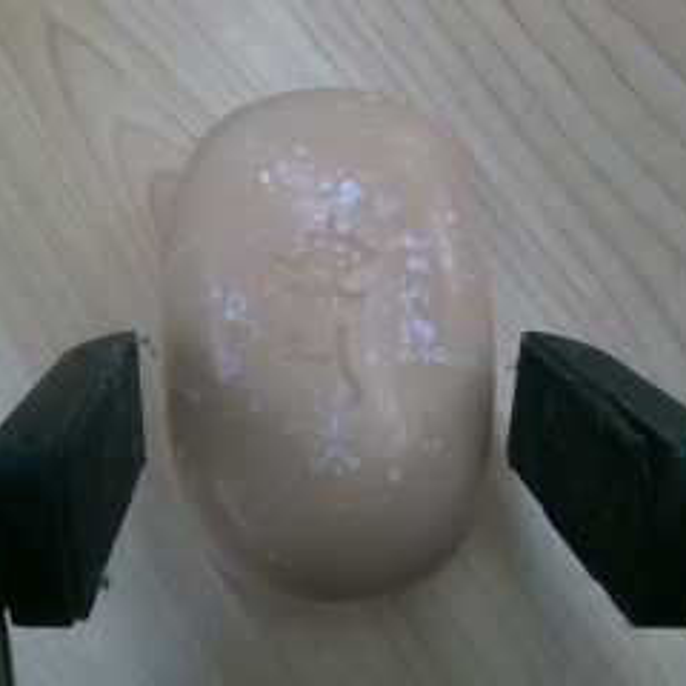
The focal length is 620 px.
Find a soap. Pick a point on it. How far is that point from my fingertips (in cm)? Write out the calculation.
Where the fingertips would meet: pixel (328, 378), depth: about 11.2 cm
Soap: pixel (327, 318), depth: about 8.3 cm
Ahead = object depth - fingertip depth = 8.3 - 11.2 = -2.9 cm
Right of the fingertips: about -0.2 cm
Down from the fingertips: about -1.0 cm
Distance = sqrt(ahead^2 + right^2 + down^2) = sqrt((-2.9)^2 + (-0.2)^2 + (-1.0)^2) = 3.1 cm
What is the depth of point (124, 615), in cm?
12.3
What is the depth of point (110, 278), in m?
0.133
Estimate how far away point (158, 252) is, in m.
0.133
